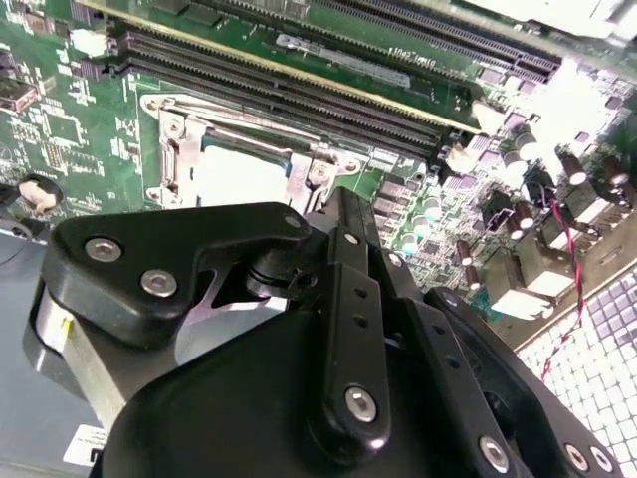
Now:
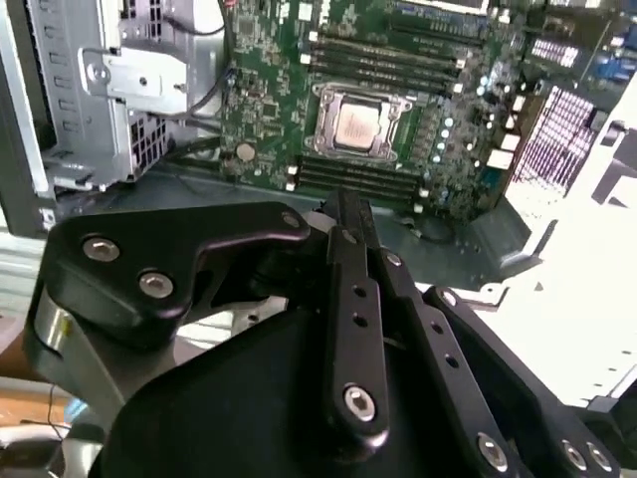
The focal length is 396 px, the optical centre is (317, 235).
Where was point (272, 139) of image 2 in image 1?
[85, 179]
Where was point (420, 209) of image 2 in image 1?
hidden
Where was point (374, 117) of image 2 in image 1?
[278, 178]
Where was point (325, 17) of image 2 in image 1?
out of view
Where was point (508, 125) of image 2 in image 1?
[554, 244]
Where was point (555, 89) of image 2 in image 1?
out of view
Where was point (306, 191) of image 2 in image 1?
hidden
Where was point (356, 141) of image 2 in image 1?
hidden
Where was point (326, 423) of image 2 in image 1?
on the gripper
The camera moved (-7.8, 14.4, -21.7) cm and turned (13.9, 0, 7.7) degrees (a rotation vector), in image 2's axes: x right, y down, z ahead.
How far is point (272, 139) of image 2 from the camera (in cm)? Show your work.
In image 1: (85, 179)
Lens distortion: small
With the camera's turn undone = (85, 179) rotated by (-13.9, 0, -7.7) degrees = (85, 307)
Parallax in x = 85 - 272 = -187 px
Pixels from centre = 85 - 317 = -232 px
Depth = (focal length * move right - pixels from centre * move ahead) / parallax = (396 * (-7.8) - (-232) * (-21.7)) / (-187) = (-3088.8 - 5034.4) / (-187) = -8123.2 / (-187) = 43.4 cm
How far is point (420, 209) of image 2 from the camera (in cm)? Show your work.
In image 1: hidden, so can't triangulate
Depth ~ 44.7 cm
